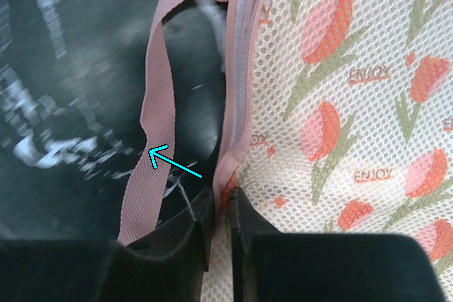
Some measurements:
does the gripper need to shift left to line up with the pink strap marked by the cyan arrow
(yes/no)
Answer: Yes.
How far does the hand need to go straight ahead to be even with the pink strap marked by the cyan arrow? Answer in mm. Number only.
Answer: 8
